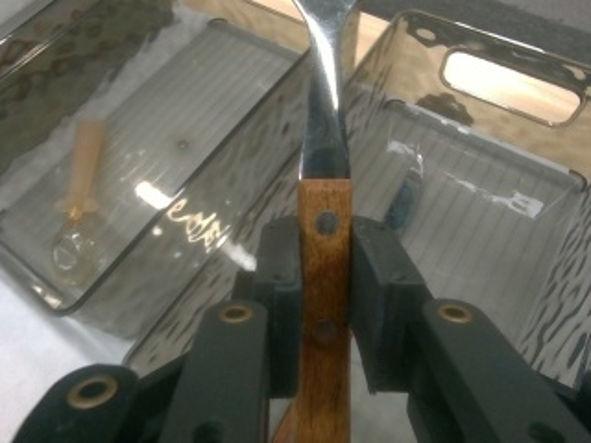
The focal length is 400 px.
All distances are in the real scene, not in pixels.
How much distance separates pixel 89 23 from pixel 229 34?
0.120 metres

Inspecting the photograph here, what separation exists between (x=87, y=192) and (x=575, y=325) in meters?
0.294

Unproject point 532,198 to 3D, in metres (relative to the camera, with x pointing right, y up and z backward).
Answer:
(0.160, 0.016, -0.272)

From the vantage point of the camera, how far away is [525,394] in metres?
0.051

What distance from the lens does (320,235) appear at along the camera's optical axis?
0.087m

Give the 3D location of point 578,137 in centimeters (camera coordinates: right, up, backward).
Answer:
(17.9, 5.3, -25.6)

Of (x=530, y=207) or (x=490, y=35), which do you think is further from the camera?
(x=530, y=207)

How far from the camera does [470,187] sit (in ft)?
0.913

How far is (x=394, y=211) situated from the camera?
0.891 feet

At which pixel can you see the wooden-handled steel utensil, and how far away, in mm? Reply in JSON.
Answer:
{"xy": [322, 229], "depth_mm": 87}

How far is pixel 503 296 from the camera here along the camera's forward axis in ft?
0.798

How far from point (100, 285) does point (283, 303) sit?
141 mm

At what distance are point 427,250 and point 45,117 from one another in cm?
28.2

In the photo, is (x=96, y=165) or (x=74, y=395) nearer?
(x=74, y=395)

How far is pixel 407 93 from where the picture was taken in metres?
0.309

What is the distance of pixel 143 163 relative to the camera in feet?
0.978

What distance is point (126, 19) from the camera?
30.1 cm

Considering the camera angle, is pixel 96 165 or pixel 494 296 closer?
pixel 494 296
